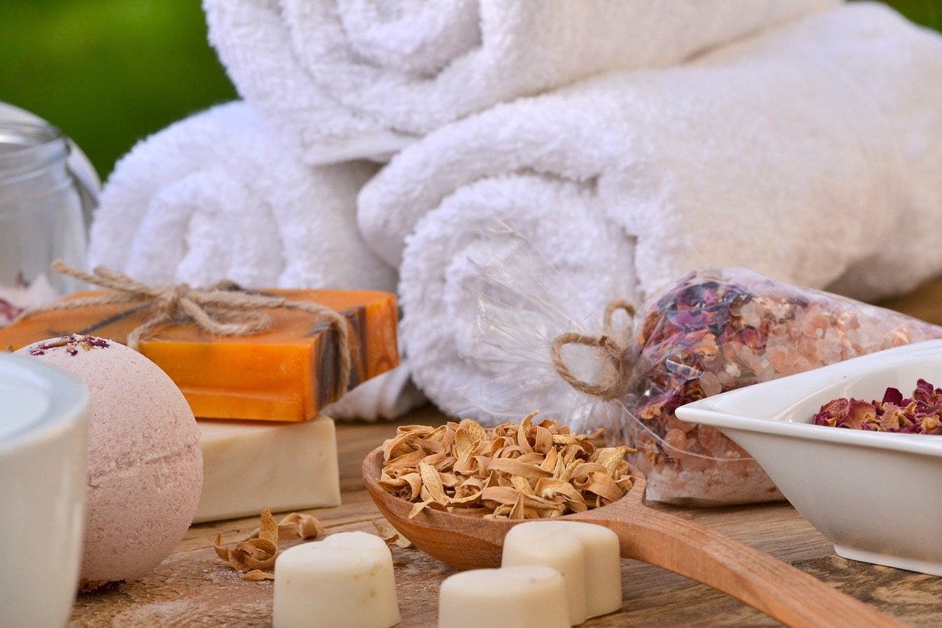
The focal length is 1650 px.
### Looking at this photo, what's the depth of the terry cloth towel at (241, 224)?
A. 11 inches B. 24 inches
B

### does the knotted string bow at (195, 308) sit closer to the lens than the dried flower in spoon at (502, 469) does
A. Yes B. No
B

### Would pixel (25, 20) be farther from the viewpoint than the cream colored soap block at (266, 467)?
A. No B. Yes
B

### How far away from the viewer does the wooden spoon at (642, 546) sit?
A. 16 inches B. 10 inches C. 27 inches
A

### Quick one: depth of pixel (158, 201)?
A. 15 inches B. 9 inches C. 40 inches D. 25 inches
D

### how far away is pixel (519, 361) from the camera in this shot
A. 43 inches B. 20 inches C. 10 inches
B

